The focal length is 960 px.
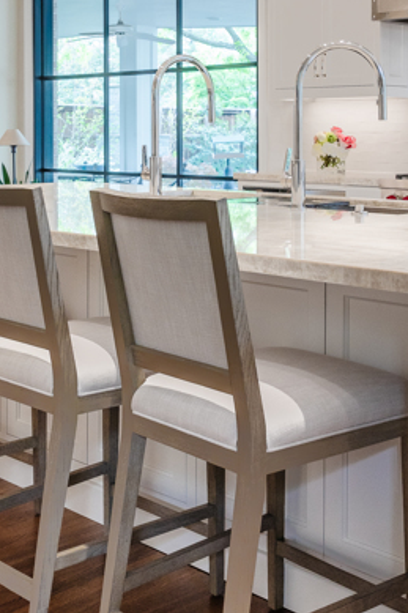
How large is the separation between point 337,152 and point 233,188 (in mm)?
1298

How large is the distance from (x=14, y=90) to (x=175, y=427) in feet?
24.1

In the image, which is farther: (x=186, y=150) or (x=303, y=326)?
(x=186, y=150)

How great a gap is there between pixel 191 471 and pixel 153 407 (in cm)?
75

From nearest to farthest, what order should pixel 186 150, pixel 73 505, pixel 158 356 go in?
1. pixel 158 356
2. pixel 73 505
3. pixel 186 150

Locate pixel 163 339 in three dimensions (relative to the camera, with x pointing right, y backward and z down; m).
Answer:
(-0.07, -1.81, 0.06)

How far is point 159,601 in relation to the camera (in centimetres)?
239

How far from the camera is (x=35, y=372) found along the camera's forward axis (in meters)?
2.17

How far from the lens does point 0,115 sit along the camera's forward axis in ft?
28.1

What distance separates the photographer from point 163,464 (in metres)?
2.68

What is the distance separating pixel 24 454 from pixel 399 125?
344 cm

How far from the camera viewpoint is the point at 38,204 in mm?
1989

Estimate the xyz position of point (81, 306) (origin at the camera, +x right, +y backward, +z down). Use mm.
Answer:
(-358, -2892, -5)

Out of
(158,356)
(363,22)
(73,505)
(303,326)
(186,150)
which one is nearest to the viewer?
(158,356)

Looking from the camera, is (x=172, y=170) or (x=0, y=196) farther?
(x=172, y=170)

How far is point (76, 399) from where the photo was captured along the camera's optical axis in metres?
2.09

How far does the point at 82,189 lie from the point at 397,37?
2.42m

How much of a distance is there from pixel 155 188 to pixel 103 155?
510 cm

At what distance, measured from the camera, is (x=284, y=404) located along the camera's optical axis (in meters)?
1.75

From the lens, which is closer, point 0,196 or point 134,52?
point 0,196

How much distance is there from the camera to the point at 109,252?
186 cm

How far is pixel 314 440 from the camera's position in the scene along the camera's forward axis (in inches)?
68.6

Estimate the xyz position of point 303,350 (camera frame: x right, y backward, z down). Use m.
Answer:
(0.22, -2.12, 0.09)
